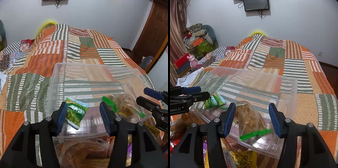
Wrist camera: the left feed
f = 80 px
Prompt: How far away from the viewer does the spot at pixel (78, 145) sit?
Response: Depth: 3.6 inches.

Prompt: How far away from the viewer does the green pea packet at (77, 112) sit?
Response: Depth: 6.1 inches.

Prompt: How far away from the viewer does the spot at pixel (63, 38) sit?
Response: Depth: 15.5 inches.

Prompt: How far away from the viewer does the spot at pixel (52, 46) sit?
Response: Depth: 14.2 inches.

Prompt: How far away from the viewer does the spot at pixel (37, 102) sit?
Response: Depth: 6.6 inches.

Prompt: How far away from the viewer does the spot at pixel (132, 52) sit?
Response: Depth: 72.4 inches.

